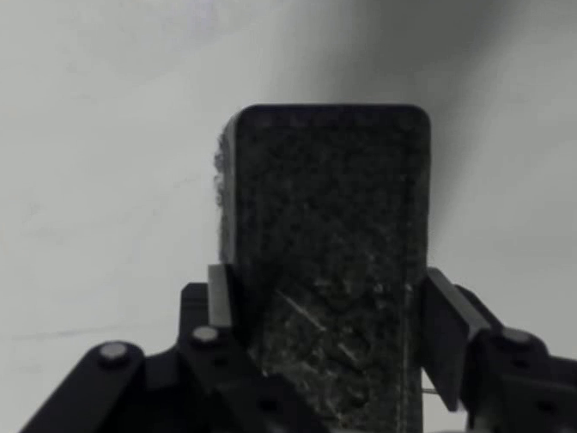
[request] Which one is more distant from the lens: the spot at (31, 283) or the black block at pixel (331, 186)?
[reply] the spot at (31, 283)
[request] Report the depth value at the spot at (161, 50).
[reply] 268 millimetres
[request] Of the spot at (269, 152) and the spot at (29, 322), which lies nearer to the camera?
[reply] the spot at (269, 152)
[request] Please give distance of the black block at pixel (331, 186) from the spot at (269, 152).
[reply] 18 millimetres
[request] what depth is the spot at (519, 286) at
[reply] 272 millimetres
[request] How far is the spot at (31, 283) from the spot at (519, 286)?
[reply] 215 millimetres
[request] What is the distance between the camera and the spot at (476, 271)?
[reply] 271 millimetres
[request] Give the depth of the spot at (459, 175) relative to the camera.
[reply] 275 millimetres
